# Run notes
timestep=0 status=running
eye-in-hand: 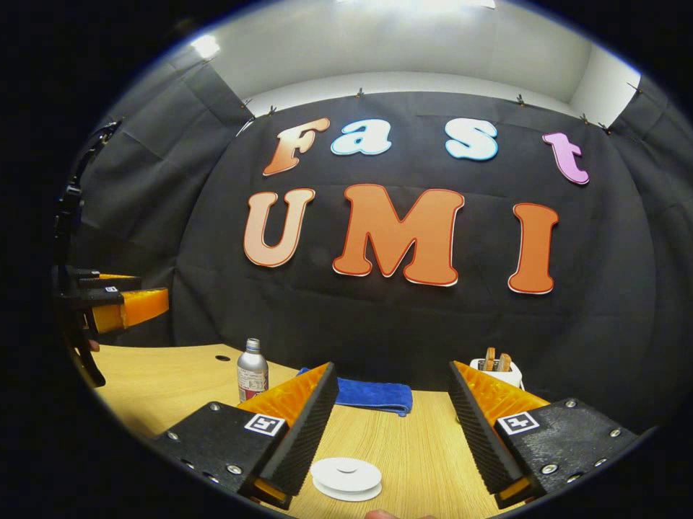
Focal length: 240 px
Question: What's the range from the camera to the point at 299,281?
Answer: Around 68.5 centimeters

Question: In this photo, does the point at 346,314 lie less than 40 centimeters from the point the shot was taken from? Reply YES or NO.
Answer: NO

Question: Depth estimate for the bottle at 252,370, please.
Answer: Around 33.9 centimeters

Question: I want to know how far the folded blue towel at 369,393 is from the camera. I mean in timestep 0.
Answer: Around 49.7 centimeters

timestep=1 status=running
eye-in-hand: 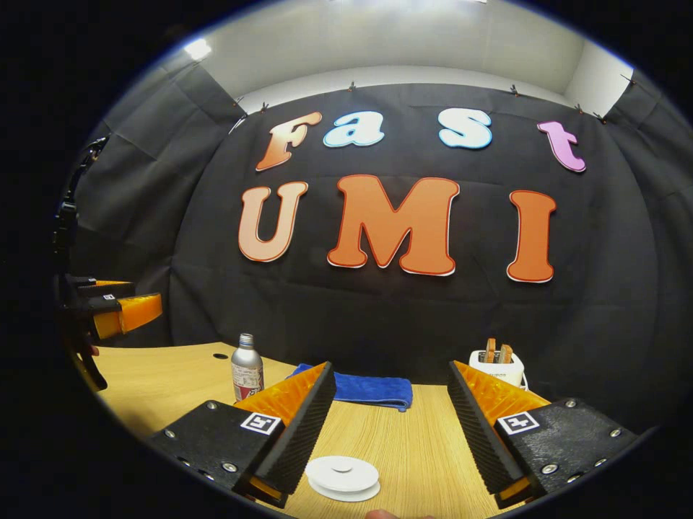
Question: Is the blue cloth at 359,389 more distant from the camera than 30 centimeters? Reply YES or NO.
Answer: YES

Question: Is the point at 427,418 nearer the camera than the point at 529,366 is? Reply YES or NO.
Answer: YES

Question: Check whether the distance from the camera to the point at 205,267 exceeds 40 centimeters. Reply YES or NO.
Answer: YES

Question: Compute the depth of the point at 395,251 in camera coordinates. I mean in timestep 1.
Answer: Around 57.9 centimeters

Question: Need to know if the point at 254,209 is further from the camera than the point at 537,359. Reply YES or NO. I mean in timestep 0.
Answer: YES

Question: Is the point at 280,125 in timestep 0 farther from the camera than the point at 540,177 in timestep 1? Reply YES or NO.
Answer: YES

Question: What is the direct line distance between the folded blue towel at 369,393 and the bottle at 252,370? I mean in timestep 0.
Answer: Around 32.3 centimeters

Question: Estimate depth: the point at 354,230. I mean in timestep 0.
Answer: Around 64.7 centimeters

